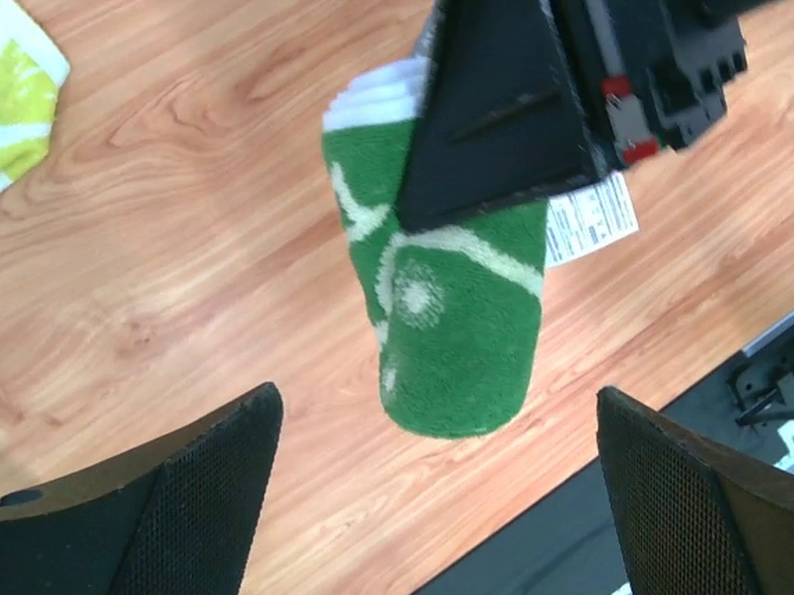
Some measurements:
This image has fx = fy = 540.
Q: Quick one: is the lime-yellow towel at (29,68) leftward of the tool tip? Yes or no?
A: Yes
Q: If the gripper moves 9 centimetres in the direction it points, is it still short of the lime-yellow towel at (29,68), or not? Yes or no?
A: Yes
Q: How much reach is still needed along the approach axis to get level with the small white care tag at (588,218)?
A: 7.5 centimetres
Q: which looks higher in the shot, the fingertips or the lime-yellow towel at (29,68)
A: The lime-yellow towel at (29,68)
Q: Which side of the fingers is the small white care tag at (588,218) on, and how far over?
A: 5.4 centimetres right
